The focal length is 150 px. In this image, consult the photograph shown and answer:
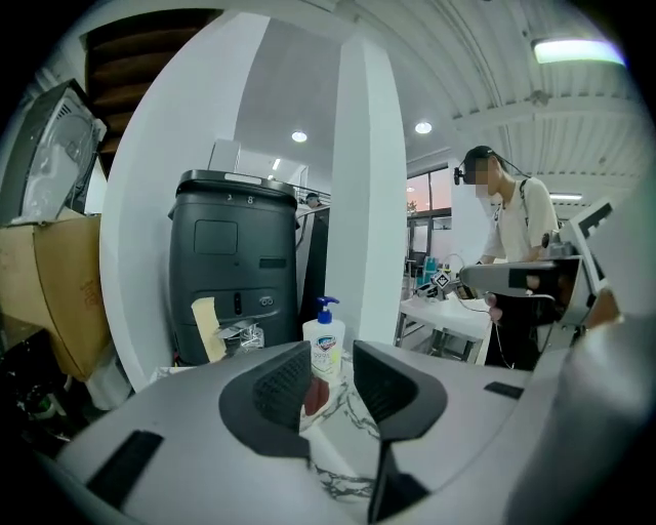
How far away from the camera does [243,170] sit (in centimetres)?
436.6

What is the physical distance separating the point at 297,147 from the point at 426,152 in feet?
14.952

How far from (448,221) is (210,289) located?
6.164 meters

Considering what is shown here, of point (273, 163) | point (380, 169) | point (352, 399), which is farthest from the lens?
point (273, 163)

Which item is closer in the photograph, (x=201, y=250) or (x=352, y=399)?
(x=352, y=399)

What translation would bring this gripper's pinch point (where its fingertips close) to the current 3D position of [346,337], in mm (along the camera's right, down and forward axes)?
(53, 209, 398)

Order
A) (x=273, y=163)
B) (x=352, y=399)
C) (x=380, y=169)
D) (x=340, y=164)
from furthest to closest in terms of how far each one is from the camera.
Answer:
(x=273, y=163)
(x=340, y=164)
(x=380, y=169)
(x=352, y=399)

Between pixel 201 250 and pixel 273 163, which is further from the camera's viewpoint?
pixel 273 163

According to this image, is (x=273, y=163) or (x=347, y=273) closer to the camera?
(x=347, y=273)

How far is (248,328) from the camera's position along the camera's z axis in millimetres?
230

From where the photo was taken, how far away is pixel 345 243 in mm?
532

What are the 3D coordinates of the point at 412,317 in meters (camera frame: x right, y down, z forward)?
(0.470, 0.307, 0.785)

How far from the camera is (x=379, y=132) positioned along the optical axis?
0.431 metres

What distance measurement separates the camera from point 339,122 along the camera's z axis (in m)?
0.570

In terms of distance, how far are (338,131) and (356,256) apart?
0.587 meters

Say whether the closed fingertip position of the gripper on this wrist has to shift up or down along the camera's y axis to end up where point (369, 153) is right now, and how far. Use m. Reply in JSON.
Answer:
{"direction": "up", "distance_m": 0.403}

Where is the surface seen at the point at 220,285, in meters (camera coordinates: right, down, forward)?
(-0.401, 0.083, 0.499)

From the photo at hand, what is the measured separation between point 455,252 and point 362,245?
504.8 cm

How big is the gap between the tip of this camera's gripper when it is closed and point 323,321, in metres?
0.210

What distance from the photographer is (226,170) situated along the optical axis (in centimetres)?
125.4

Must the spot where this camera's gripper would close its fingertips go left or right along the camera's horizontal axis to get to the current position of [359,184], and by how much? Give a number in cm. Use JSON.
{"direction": "right", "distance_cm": 9.0}

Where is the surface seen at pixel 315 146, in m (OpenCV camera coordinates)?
(-0.501, -4.123, 4.652)

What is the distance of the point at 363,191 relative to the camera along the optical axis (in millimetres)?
452

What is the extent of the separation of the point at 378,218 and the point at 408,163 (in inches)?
255.48

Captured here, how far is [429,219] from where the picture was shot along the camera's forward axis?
4.914 metres

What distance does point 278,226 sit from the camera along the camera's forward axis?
0.617m

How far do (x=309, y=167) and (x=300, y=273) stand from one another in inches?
243.67
